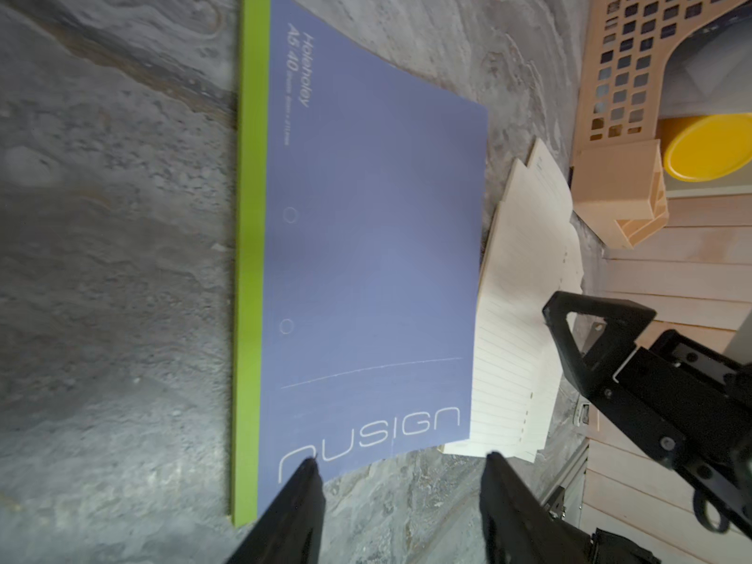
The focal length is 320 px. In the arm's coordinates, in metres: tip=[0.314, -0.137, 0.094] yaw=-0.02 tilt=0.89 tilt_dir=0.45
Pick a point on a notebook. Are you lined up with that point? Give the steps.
Notebook: at (362, 147)
Where the gripper would land if lowered vertically: (279, 391)
Error right in the picture ≈ 0.049 m
Error up in the picture ≈ 0.112 m
Picture right, in the arm's axes = (cos(yaw), sin(yaw)) = (cos(-0.02), sin(-0.02)) = (1.000, -0.020)
Picture up, in the arm's axes = (-sin(yaw), cos(yaw)) = (0.020, 1.000)
Move = error right × picture right + error up × picture up = 0.049 × (1.000, -0.020) + 0.112 × (0.020, 1.000) = (0.051, 0.111) m
Target = tip + move = (0.314, -0.137) + (0.051, 0.111) = (0.365, -0.026) m
Length of the move = √(0.051² + 0.111²) = 0.122 m
Lined up (within 0.02 m)? 0.122 ≥ 0.02, so no
